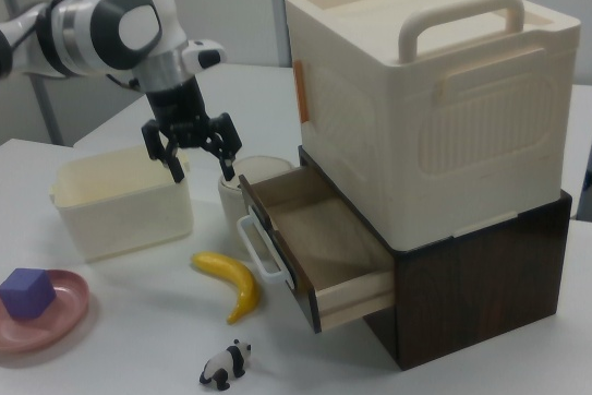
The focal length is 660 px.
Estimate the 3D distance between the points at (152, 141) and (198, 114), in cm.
10.3
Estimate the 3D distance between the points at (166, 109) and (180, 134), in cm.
5.9
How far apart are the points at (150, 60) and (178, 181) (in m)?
0.219
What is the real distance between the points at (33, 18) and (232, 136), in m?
0.306
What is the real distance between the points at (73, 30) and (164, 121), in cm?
19.5
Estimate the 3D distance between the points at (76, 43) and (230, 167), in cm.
29.3
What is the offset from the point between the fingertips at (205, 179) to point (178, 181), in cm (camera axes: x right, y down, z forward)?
-4.4, 0.3, 1.0
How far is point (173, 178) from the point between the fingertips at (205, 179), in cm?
5.1
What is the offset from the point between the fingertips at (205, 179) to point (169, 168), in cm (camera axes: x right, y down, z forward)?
-5.5, -1.7, -0.2
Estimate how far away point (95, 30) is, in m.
0.771
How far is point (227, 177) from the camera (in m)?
0.991
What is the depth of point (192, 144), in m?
0.978
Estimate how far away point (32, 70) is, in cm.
83.6
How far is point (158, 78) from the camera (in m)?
0.891
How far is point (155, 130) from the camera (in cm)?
99.6
